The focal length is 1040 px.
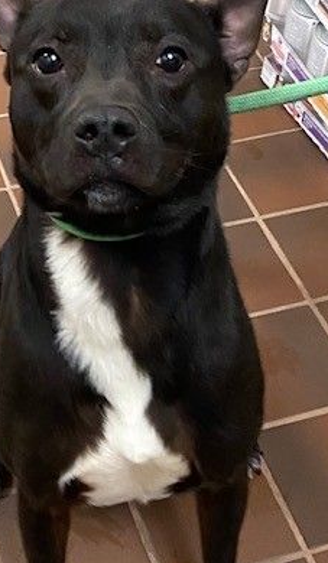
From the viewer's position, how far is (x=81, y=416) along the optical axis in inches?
50.7

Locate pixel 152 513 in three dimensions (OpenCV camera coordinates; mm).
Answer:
(-20, 406, 1808)

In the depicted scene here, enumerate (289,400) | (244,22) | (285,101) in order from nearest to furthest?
(244,22)
(285,101)
(289,400)

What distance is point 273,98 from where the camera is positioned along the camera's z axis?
5.29 feet

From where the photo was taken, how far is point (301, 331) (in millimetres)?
2120

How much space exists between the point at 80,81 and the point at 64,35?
8 cm

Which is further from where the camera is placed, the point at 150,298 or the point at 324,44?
the point at 324,44

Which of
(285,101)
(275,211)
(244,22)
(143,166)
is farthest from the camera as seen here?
(275,211)

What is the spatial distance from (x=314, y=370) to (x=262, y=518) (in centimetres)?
36

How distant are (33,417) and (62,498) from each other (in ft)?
0.47

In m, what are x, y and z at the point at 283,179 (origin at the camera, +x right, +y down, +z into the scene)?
(0.28, -0.24, 2.44)

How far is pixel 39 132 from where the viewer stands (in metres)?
1.18

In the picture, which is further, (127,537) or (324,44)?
(324,44)

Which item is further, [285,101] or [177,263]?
[285,101]

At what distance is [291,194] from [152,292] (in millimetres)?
1241

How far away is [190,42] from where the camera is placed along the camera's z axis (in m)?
1.21

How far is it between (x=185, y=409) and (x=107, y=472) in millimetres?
135

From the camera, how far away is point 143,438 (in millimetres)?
1289

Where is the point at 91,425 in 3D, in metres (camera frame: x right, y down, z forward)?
(-0.09, 0.18, 1.29)

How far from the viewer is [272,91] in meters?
1.62

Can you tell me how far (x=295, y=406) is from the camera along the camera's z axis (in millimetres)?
1980

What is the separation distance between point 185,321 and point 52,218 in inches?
8.0

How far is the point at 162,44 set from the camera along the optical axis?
1.19 metres
